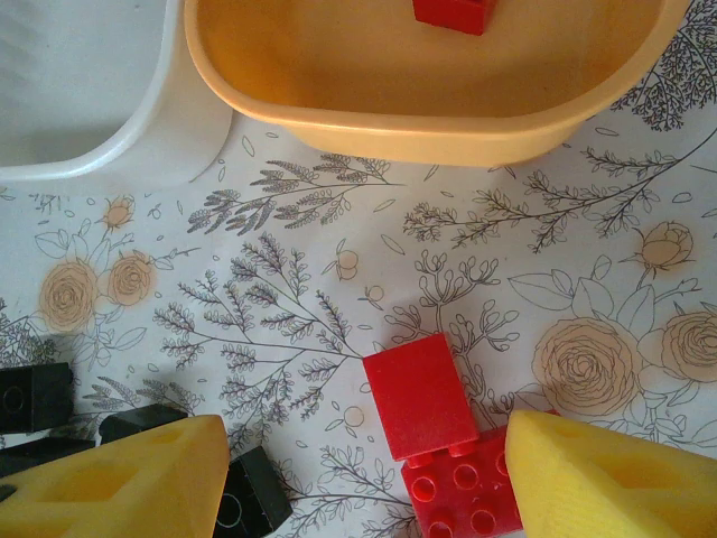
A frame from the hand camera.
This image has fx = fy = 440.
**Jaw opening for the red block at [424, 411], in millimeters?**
31

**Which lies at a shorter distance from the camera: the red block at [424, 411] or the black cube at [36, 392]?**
red block

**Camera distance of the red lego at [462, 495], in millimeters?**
158

